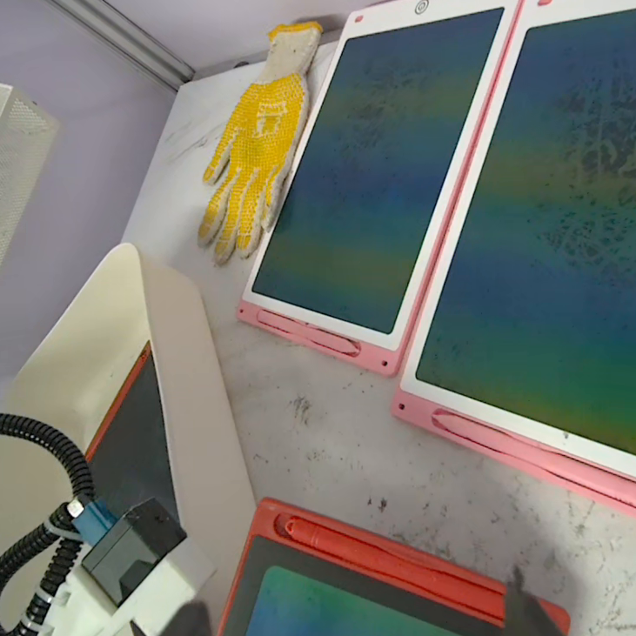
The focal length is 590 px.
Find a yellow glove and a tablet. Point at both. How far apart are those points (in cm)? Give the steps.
Yellow glove: at (258, 137), depth ≈ 58.0 cm
Tablet: at (334, 290), depth ≈ 43.7 cm
Offset across the image ≈ 16.3 cm
Depth offset = 58.0 − 43.7 = 14.3 cm
Distance = √(offset across the image² + depth offset²) = √(16.3² + 14.3²) = 21.7 cm
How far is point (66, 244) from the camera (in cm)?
73.5
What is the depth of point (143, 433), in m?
0.536
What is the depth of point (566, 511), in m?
0.283
